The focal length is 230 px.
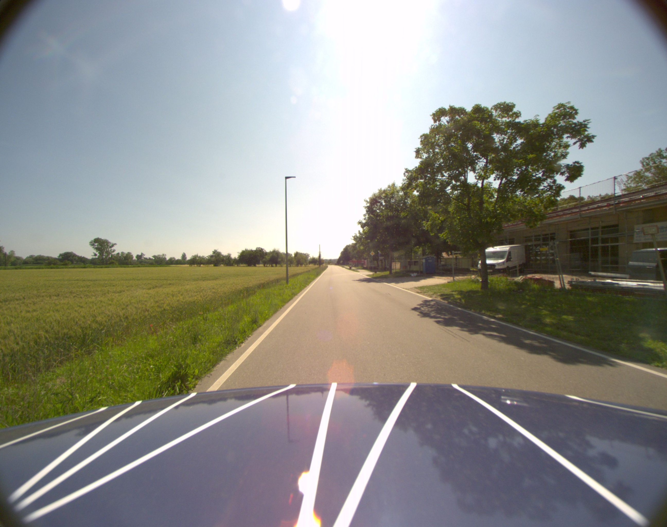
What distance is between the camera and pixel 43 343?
3.99 m

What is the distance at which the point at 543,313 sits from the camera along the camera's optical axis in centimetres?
705

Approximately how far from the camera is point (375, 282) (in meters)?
20.9

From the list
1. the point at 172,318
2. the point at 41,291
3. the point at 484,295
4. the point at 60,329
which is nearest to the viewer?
the point at 60,329

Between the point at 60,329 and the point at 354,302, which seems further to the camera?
the point at 354,302

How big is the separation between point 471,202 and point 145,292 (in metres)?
16.2

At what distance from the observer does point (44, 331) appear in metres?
4.45

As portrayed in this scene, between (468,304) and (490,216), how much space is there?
3913mm

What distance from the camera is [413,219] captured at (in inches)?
1156

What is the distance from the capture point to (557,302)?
759cm

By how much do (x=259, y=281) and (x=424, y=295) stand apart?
10.7m

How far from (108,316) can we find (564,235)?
29273 mm

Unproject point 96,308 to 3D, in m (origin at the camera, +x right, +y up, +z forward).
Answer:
(-7.20, -1.27, 7.08)

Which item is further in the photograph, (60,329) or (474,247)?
(474,247)

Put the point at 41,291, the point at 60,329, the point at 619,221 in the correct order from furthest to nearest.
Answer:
the point at 619,221, the point at 41,291, the point at 60,329

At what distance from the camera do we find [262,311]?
7.58m

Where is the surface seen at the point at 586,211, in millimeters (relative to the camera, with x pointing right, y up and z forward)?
(17598, 3818, 16373)

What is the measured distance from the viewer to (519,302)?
27.3ft

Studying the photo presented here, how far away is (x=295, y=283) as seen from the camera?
17.0 m

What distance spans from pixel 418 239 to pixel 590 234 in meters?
13.5

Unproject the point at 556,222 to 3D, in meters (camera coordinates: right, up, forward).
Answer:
(17.47, 3.40, 18.42)

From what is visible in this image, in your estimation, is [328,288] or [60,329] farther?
[328,288]

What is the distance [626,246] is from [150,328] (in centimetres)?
2649
